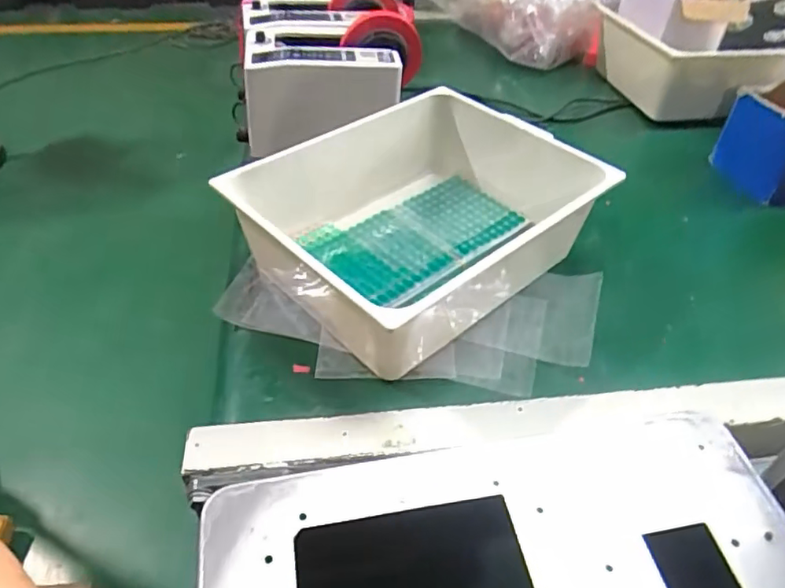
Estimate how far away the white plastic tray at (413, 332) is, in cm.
67.2
